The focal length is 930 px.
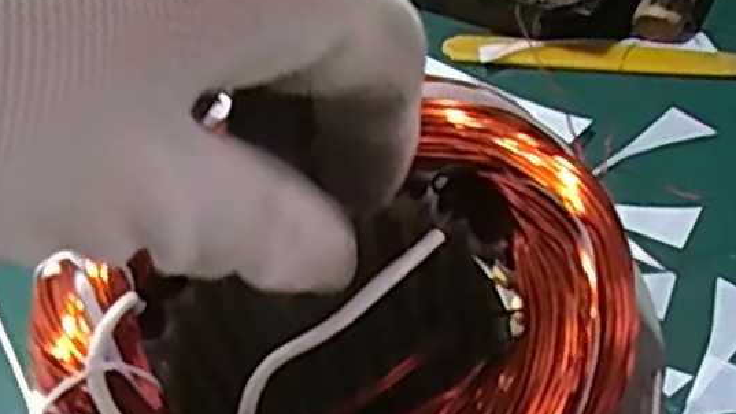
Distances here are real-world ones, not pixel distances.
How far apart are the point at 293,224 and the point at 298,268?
1.0 centimetres

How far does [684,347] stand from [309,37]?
287 millimetres

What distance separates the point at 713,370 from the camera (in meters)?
0.367

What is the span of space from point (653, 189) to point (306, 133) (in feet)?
0.902

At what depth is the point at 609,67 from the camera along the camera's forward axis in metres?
0.489

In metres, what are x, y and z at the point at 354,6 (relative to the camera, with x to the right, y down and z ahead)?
(-0.002, -0.030, 0.142)

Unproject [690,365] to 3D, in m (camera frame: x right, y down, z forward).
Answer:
(0.128, 0.063, 0.369)

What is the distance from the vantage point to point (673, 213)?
16.48 inches

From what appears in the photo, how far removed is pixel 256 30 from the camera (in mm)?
128

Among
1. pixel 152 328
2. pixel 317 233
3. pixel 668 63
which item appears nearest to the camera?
pixel 317 233

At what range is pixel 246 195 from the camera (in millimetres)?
157

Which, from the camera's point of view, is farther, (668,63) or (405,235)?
(668,63)

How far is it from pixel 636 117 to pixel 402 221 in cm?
24.4

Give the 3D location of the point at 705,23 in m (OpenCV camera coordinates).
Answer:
(0.182, -0.099, 0.500)

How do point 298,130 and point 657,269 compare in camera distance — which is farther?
point 657,269

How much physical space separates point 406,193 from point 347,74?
0.105m

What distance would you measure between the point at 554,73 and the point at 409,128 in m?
0.324

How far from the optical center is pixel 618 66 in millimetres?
488

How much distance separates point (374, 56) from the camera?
0.153 m

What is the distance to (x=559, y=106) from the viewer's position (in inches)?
18.26

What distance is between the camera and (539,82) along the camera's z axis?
48.4 cm

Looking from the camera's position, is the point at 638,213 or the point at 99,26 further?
the point at 638,213

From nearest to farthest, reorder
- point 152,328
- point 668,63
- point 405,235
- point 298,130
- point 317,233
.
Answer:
point 317,233, point 298,130, point 152,328, point 405,235, point 668,63
